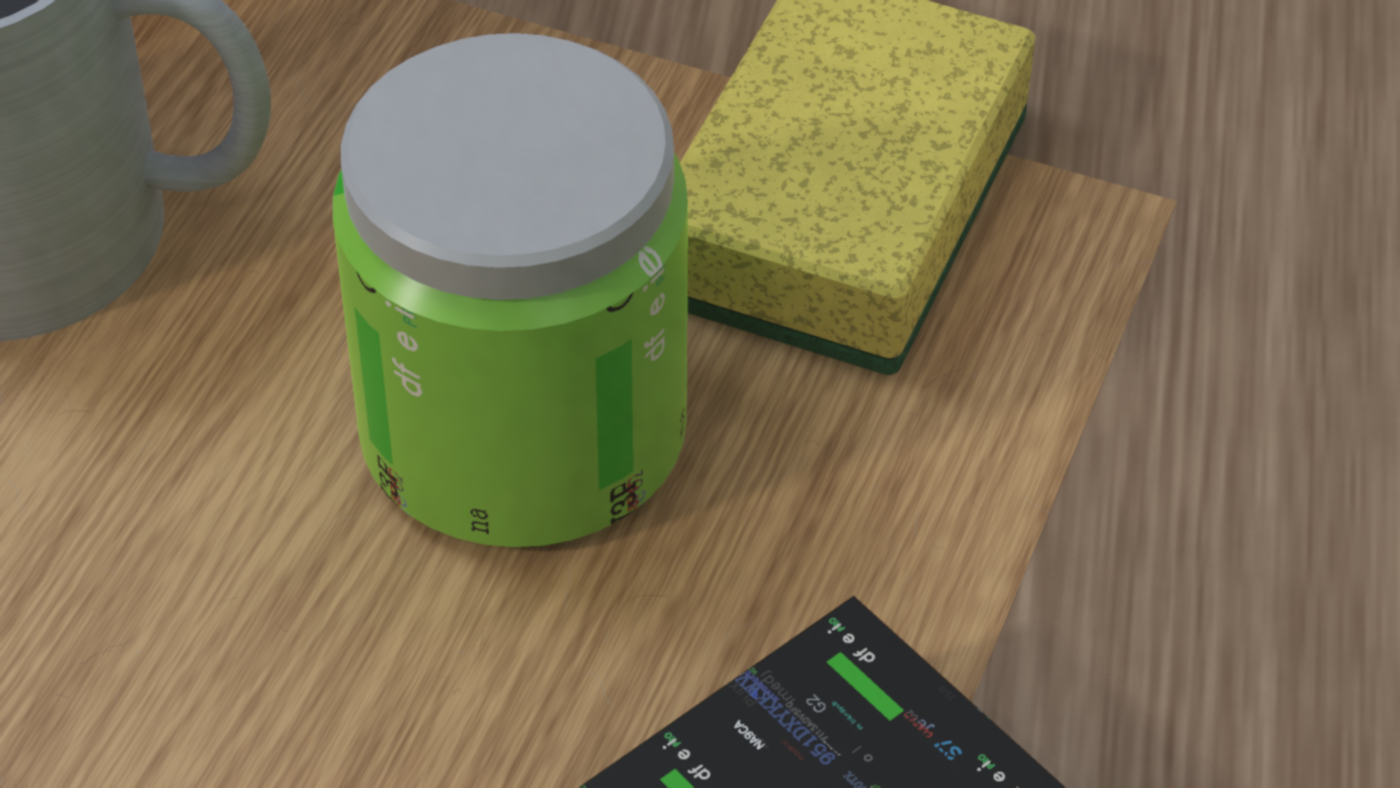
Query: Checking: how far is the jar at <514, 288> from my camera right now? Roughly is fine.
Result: 0.71 meters.
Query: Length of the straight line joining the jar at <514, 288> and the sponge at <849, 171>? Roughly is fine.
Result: 0.15 meters.
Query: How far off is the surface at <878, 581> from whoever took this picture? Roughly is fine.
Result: 0.78 meters.
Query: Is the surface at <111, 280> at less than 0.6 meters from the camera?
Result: Nope.
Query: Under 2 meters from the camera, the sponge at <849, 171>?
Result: Yep.
